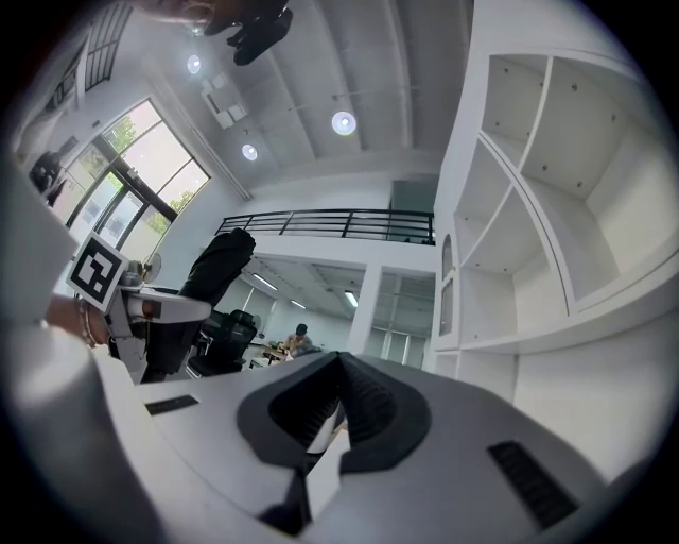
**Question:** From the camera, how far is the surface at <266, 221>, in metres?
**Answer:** The estimated depth of the surface at <266, 221> from the camera is 3.772 metres.

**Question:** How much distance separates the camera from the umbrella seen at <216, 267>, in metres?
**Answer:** The range from the camera to the umbrella seen at <216, 267> is 0.193 metres.

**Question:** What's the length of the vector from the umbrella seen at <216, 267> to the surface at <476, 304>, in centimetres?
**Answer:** Taking depth into account, the umbrella seen at <216, 267> and the surface at <476, 304> are 73.0 centimetres apart.

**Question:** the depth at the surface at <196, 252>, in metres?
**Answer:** The z-distance from the camera to the surface at <196, 252> is 3.818 metres.

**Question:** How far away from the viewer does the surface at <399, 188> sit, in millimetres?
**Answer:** The camera sees the surface at <399, 188> at a depth of 3753 millimetres.

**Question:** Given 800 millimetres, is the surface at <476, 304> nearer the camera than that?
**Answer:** yes

